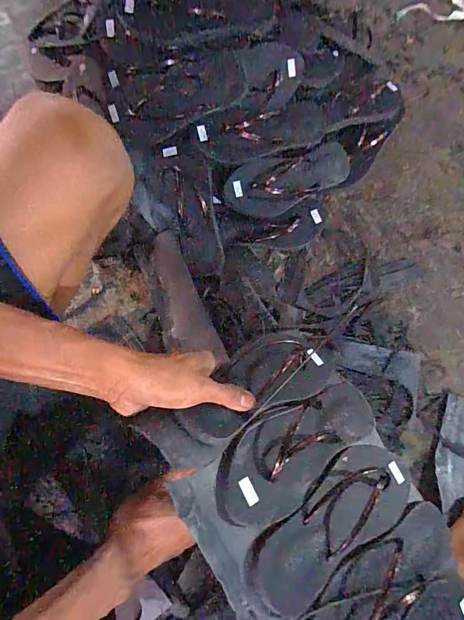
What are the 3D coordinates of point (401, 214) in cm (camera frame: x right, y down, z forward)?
(31.5, -17.3, 73.2)

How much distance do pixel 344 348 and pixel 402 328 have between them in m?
0.107

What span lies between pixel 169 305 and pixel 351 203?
15.20 inches

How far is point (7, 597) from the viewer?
0.300 metres

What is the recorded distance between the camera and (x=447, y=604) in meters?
0.405

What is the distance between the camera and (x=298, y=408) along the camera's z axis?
0.426m

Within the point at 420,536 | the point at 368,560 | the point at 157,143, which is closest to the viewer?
the point at 368,560

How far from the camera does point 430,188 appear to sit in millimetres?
753

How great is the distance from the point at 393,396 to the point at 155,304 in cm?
41.9

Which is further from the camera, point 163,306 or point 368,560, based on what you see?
point 163,306

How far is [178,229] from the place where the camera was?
68.3 cm

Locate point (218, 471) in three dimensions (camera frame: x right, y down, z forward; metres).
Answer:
(-0.013, 0.151, 0.348)

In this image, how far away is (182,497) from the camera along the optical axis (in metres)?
0.335

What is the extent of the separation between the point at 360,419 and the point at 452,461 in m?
0.210

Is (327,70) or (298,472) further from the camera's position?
(327,70)

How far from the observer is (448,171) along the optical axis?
2.536ft

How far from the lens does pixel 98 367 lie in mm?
325

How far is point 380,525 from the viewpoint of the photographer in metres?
0.397

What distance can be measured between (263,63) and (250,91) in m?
0.056

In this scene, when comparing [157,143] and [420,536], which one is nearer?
[420,536]

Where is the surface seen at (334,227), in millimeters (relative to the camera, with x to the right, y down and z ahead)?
(188, -149, 722)

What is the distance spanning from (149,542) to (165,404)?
143 millimetres

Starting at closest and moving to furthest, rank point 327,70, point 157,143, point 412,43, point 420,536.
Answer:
point 420,536, point 157,143, point 327,70, point 412,43
